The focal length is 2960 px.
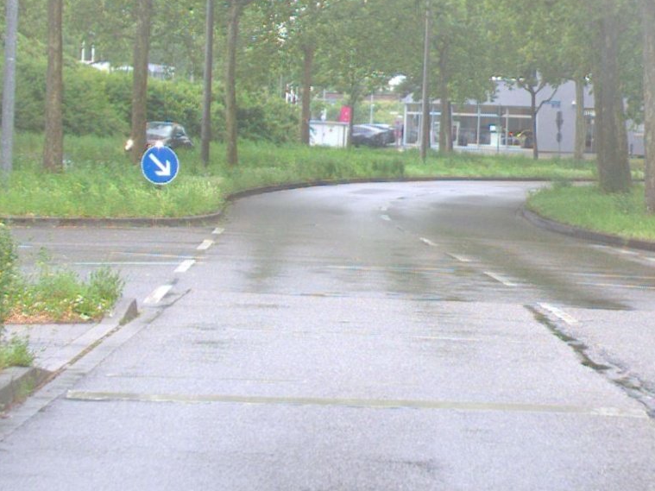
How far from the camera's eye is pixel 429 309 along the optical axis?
2494 cm

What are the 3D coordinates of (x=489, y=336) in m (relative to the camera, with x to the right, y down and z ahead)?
(1.22, 0.68, 22.19)

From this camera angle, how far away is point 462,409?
16344 mm

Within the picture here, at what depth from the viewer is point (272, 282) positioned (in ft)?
93.9

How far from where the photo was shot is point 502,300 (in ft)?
88.1

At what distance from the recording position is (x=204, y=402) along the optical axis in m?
16.4

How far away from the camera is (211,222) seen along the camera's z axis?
44283 mm

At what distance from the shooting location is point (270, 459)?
13.9m

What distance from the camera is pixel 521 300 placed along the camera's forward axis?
2700 cm

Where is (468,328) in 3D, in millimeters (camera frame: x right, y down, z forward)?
(1103, 648, 23162)

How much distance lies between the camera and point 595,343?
22.7 meters
